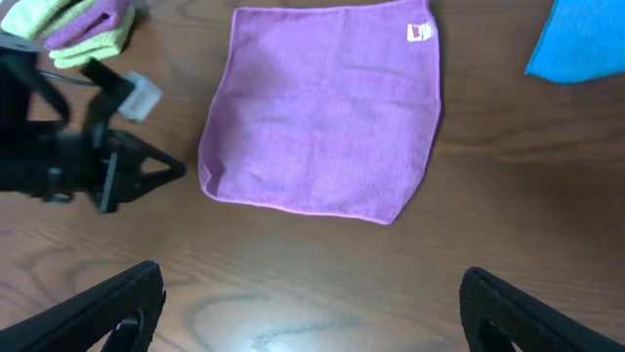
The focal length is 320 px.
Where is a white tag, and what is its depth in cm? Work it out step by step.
Pixel: (420, 30)
Endpoints: (407, 33), (433, 31)
Size in pixels = √((433 − 407)² + (33 − 31)²) = 26 px
Real size ≈ 3.1 cm
Distance = focal length × real size / size in pixels = 320 × 3.1 / 26 = 38.2 cm
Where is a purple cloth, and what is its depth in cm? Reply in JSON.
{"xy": [99, 20], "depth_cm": 53.5}
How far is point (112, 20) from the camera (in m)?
0.533
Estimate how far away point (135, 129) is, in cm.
49.5
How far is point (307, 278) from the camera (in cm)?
33.9
